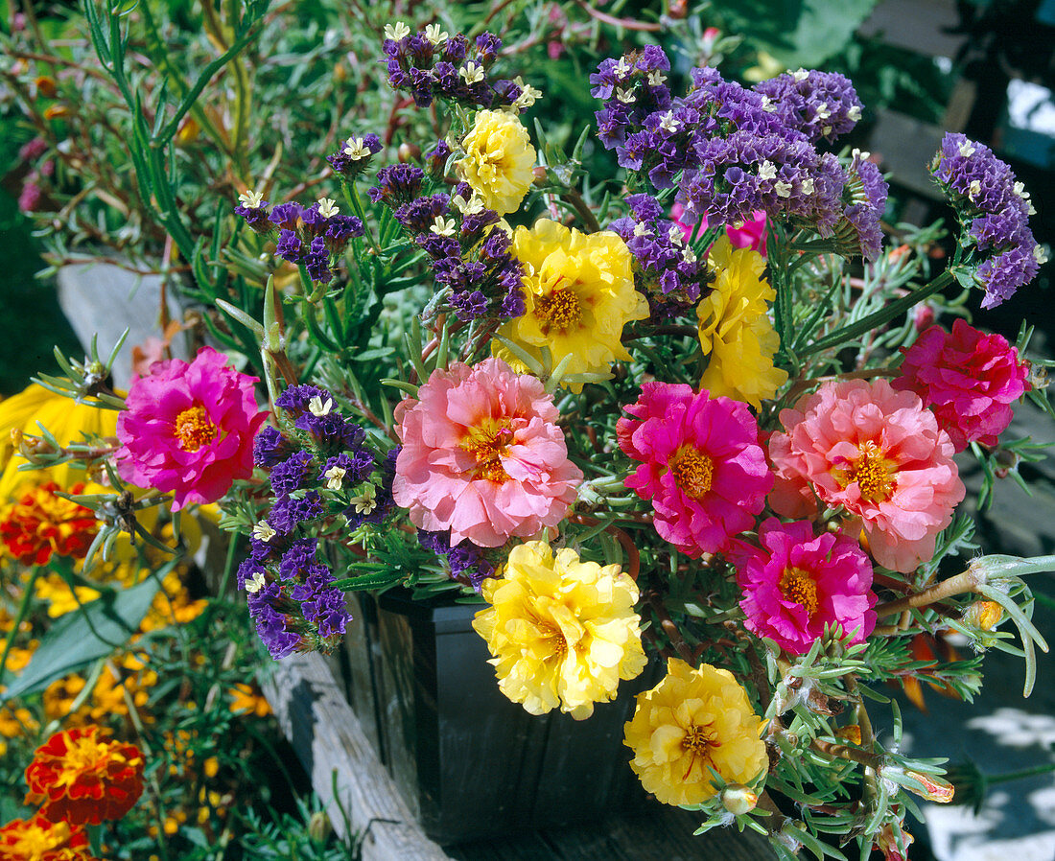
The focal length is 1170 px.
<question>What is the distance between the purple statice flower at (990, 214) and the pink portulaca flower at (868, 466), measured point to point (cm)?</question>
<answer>Approximately 9.0 cm.</answer>
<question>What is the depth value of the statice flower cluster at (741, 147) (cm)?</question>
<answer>Approximately 35.4 cm.</answer>
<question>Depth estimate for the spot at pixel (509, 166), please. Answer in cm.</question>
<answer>Approximately 36.2 cm.</answer>
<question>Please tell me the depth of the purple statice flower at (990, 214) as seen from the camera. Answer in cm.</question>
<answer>Approximately 37.0 cm.</answer>
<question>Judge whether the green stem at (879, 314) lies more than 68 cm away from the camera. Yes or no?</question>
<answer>No.</answer>
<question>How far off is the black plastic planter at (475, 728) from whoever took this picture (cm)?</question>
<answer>Approximately 42.8 cm.</answer>
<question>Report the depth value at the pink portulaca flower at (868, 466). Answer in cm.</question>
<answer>Approximately 36.2 cm.</answer>
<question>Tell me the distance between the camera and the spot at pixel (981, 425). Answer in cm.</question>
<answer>Approximately 37.4 cm.</answer>
